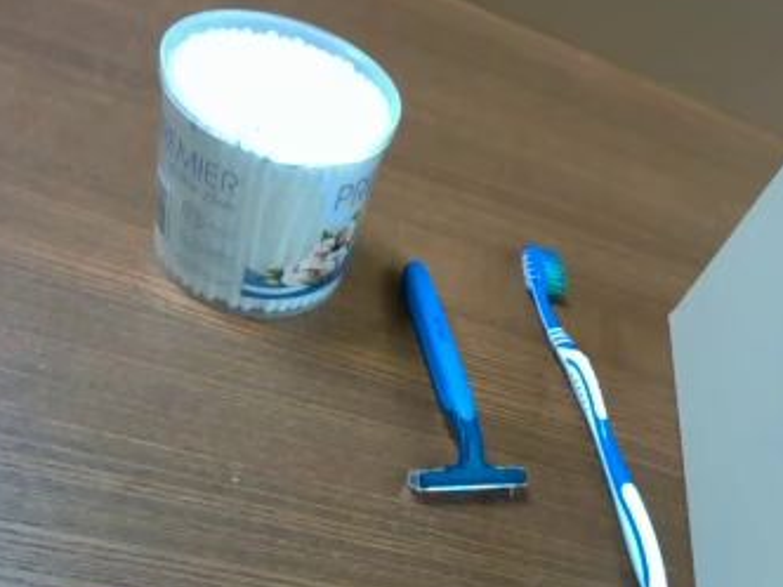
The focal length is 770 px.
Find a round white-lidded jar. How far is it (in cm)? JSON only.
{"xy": [281, 102], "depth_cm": 25.3}
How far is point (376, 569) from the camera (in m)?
0.241
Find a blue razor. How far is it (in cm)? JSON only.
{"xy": [461, 479], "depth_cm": 26.7}
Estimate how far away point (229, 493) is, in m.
0.239
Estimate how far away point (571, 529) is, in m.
0.281
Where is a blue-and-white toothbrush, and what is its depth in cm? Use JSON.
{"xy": [543, 269], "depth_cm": 36.3}
